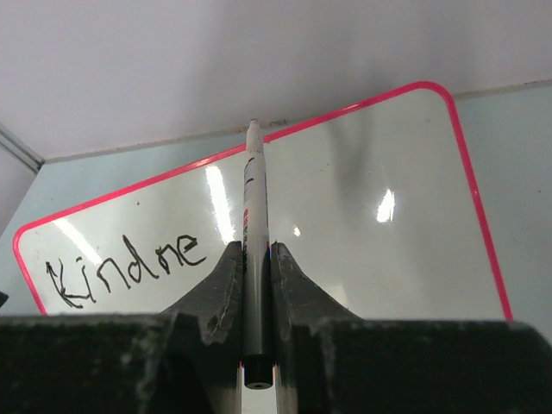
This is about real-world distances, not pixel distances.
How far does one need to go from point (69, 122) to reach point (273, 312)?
0.82 meters

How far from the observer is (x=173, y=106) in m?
0.70

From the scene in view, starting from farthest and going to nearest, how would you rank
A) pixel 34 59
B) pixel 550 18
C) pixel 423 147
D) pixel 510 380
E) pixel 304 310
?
pixel 34 59, pixel 550 18, pixel 423 147, pixel 304 310, pixel 510 380

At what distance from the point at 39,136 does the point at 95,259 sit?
640 mm

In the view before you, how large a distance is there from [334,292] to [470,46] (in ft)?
1.45

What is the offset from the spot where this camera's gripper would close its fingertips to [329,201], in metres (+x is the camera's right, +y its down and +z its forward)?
(0.050, -0.022, 0.156)

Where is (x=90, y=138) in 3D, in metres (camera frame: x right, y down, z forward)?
(-0.416, -0.153, 0.809)

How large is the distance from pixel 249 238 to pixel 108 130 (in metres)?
0.75

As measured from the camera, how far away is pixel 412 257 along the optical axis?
0.997 feet

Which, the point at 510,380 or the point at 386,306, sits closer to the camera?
the point at 510,380

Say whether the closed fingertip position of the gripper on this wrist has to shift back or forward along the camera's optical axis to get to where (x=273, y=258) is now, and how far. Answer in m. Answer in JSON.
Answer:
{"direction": "back", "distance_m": 0.025}

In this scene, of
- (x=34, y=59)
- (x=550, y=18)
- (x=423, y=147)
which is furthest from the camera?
(x=34, y=59)

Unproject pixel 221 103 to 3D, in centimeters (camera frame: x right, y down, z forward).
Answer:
(-10.2, -19.1, 68.4)

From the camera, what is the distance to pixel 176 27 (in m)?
0.57

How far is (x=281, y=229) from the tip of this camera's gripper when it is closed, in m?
0.17

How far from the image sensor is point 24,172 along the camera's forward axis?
88.3 centimetres

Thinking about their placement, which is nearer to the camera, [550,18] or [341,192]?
[341,192]

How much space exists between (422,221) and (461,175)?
4.5 centimetres

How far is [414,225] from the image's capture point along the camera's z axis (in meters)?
0.30

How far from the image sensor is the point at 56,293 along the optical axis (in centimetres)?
36.5

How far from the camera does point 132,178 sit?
2.384ft

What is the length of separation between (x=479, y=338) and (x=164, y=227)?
322 millimetres

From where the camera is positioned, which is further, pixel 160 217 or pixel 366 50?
pixel 366 50

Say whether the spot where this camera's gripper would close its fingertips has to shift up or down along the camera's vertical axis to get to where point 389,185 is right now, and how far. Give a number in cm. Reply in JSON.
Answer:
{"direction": "up", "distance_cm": 3.5}

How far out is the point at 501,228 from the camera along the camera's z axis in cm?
45.6

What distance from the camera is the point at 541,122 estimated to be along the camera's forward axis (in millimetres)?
525

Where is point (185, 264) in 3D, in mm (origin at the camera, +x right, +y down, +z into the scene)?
(-83, 52, 336)
